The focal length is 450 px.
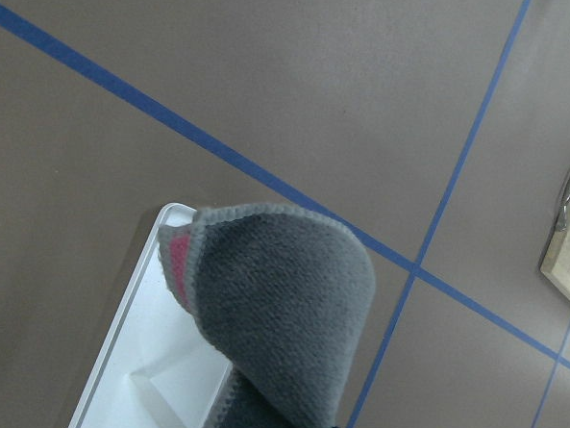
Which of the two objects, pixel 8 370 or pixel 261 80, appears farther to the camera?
pixel 261 80

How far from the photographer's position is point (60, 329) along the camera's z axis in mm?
271

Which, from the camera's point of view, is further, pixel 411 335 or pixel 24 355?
pixel 411 335

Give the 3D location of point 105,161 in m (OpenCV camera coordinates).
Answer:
(-0.109, -0.032, 0.271)

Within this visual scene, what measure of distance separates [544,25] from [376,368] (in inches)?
17.07

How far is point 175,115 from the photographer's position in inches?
11.45

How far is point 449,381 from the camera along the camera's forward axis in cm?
51.9

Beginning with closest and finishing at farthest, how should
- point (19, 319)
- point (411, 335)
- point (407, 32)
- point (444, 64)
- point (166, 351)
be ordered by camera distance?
point (19, 319), point (166, 351), point (407, 32), point (444, 64), point (411, 335)

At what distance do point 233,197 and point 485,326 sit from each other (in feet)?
1.27

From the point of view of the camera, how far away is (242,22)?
307 mm

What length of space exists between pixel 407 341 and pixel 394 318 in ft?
0.12

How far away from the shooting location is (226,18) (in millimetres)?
300

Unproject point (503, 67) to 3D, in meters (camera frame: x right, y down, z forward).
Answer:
(0.236, -0.158, 0.484)

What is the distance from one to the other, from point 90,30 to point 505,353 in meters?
0.59

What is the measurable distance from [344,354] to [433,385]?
16.79 inches

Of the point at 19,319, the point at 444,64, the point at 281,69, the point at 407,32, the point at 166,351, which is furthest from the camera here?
the point at 444,64

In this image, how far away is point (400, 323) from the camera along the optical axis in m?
0.45

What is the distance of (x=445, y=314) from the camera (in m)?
0.49

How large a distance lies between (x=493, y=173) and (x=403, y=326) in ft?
0.67

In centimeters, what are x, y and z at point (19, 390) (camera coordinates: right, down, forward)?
(-15.8, 10.5, 26.4)

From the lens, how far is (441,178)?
45.4 centimetres

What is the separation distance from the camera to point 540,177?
1.848 feet

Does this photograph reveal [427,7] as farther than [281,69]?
Yes
